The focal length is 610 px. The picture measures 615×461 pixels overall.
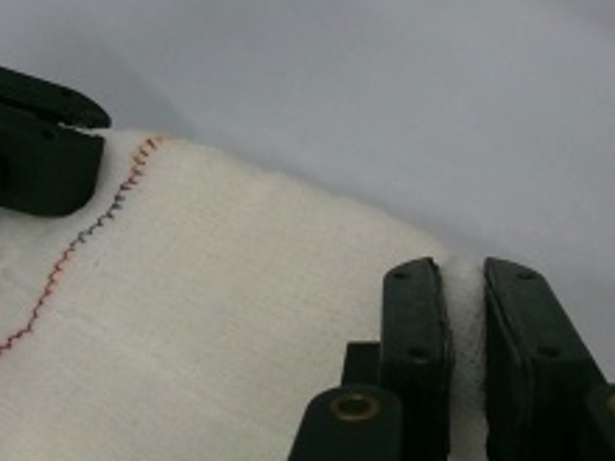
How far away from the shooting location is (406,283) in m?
0.090

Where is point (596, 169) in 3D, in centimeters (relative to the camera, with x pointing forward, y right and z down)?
(12.5, 6.3, -1.4)

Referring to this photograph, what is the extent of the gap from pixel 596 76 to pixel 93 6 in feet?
0.573

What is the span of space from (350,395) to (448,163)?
0.086m

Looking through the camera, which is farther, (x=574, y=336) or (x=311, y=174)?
(x=311, y=174)

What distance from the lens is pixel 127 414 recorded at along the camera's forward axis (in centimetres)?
10.5

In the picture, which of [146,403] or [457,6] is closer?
[146,403]

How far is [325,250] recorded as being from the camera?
108mm

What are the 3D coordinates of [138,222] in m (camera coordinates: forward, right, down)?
(0.137, -0.035, -0.002)

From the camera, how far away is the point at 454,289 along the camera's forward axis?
95mm

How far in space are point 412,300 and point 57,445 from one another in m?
0.066

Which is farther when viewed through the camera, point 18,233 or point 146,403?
point 18,233

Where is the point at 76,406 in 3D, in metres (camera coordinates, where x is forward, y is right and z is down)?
(0.111, -0.040, 0.031)

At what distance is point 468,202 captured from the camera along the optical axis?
13.4cm

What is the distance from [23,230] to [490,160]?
0.118m

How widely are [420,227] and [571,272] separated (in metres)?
0.035

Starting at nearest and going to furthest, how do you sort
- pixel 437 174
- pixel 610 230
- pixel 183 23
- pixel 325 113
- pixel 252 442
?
pixel 252 442, pixel 610 230, pixel 437 174, pixel 325 113, pixel 183 23

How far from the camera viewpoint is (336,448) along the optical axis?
60 millimetres

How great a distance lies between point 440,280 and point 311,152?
7.4 cm

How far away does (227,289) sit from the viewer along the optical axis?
0.372 feet

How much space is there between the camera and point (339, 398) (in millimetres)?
68

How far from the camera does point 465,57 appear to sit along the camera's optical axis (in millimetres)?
156

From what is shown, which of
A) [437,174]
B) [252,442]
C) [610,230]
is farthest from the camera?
[437,174]
